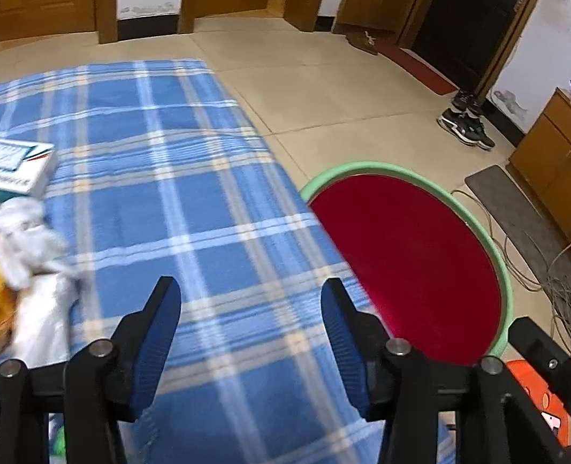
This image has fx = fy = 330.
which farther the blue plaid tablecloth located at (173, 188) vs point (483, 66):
point (483, 66)
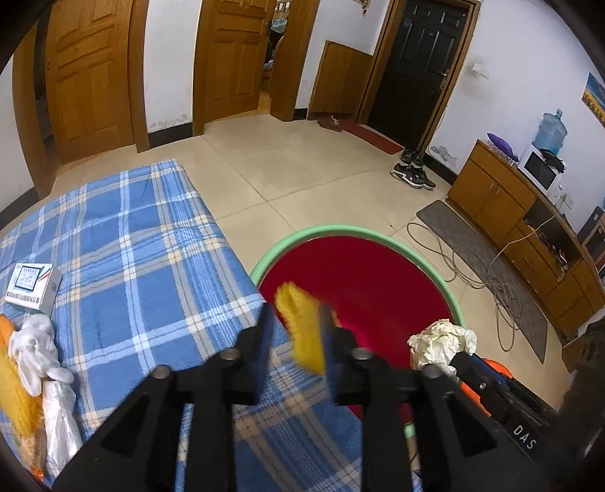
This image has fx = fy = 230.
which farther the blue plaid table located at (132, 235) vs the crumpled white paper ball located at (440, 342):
blue plaid table
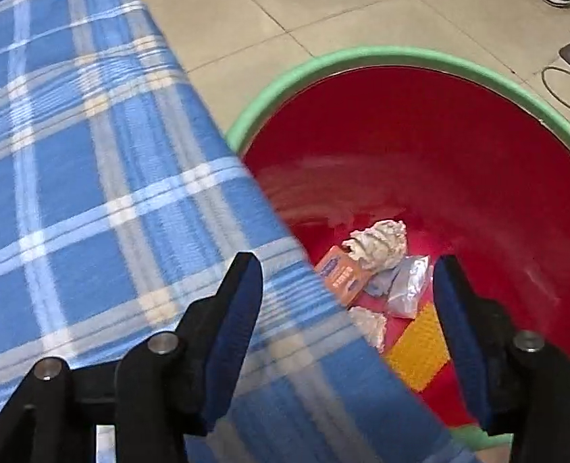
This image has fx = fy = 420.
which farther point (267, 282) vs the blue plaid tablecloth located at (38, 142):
blue plaid tablecloth located at (38, 142)
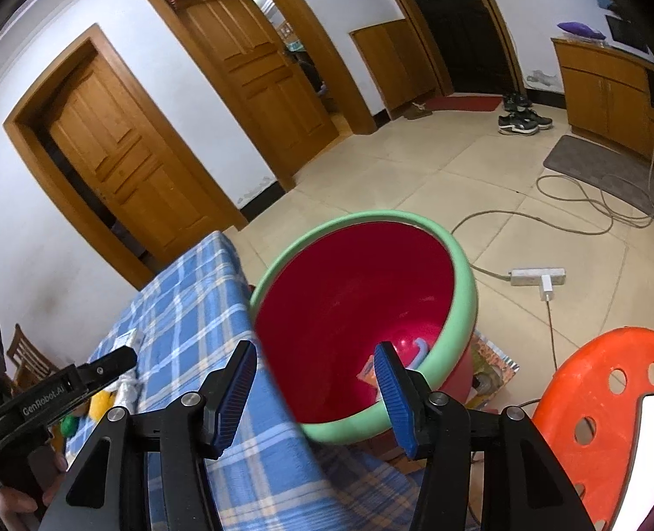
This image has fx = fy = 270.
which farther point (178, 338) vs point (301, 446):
point (178, 338)
